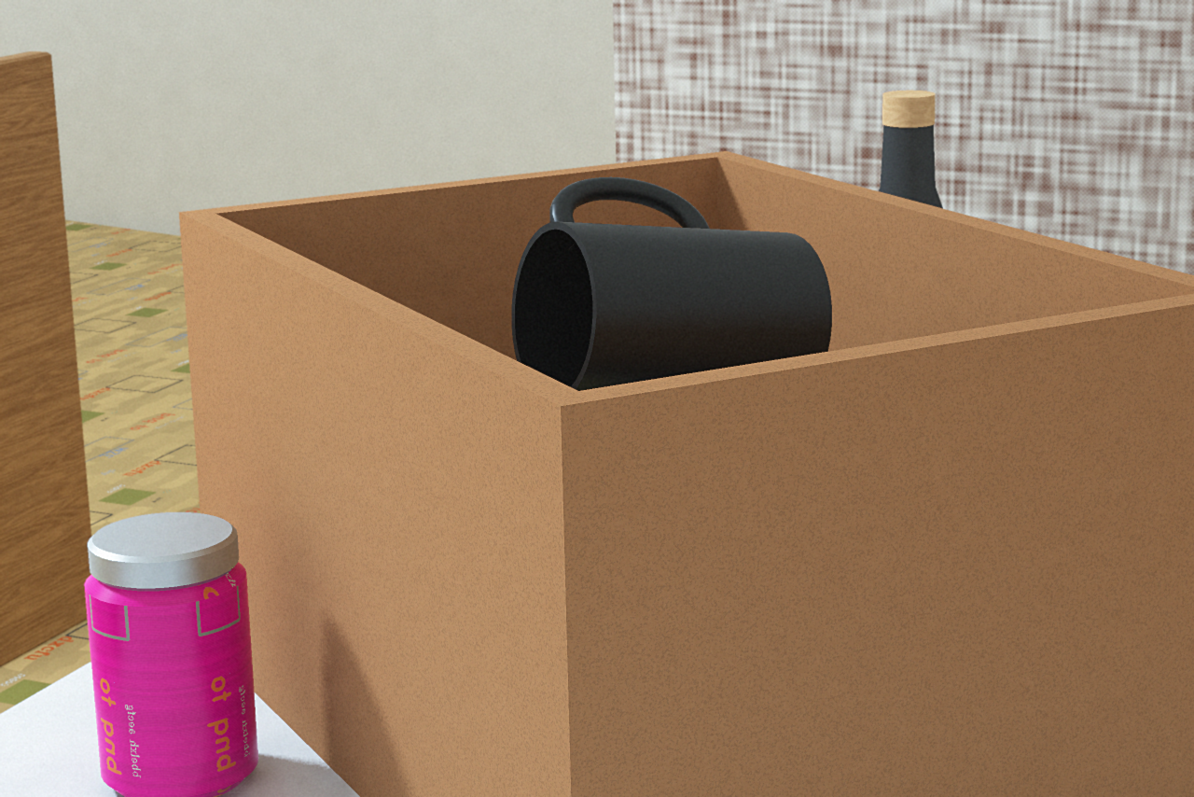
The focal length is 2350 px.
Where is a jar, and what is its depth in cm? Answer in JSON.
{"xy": [171, 656], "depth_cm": 96.9}
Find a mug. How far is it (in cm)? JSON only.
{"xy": [660, 293], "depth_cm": 93.3}
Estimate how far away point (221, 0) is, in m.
5.584
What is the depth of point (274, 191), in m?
5.625
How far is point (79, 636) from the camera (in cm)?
319.2
